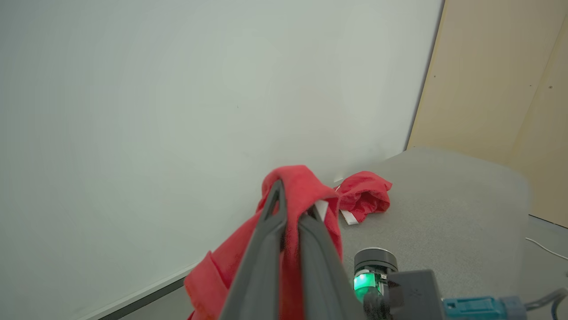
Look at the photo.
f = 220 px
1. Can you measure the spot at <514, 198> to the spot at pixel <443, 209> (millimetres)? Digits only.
268
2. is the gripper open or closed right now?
its fingers are closed together, pinching something.
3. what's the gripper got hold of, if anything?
it's holding a piece of red cloth.
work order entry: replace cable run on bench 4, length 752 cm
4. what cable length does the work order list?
the work order lists a length of 752 cm.
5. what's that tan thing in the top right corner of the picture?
it's a flat tan panel that looks like wood.
